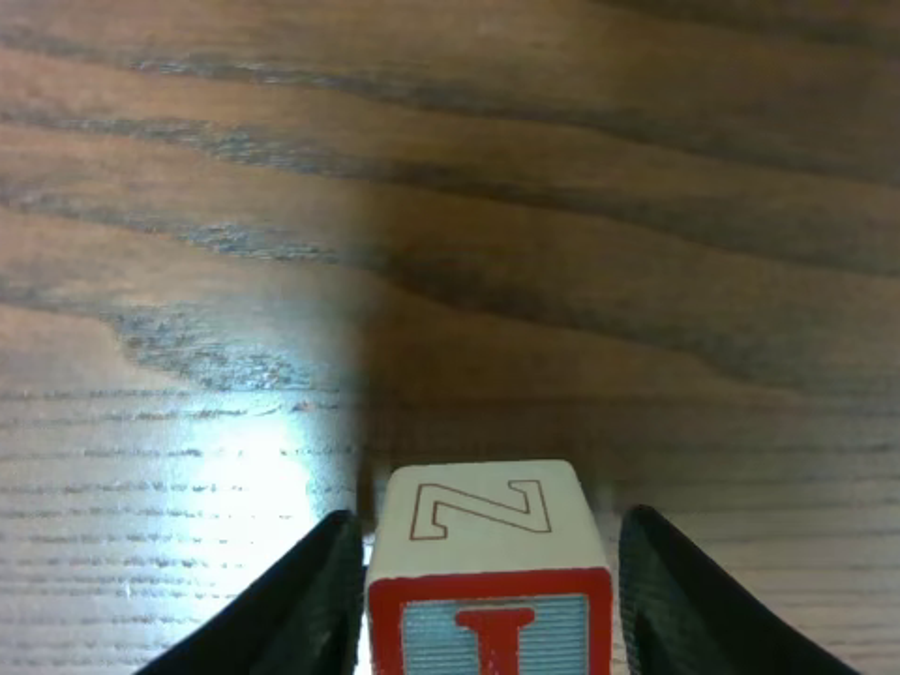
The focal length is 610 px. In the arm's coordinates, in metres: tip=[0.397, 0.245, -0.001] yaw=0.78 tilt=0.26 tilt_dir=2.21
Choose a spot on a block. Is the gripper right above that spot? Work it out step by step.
Block: pixel (492, 597)
Where the gripper would land: (482, 557)
Offset right in the image ~ 0.000 m
Offset up in the image ~ 0.007 m (measured in the arm's xy plane; from this camera angle, the point appears below the landing spot)
Image right, in the arm's axes = (cos(yaw), sin(yaw)) = (cos(0.78), sin(0.78)) = (0.711, 0.703)
Image up, in the arm's axes = (-sin(yaw), cos(yaw)) = (-0.703, 0.711)
Move = offset right * image right + offset up * image up = 0.000 * (0.711, 0.703) + 0.007 * (-0.703, 0.711) = (-0.005, 0.005) m
New position = tip + move = (0.397, 0.245) + (-0.005, 0.005) = (0.392, 0.250) m
Distance to move = sqrt((-0.005)**2 + 0.005**2) = 0.007 m
Lined up (within 0.02 m)? 0.007 < 0.02, so yes
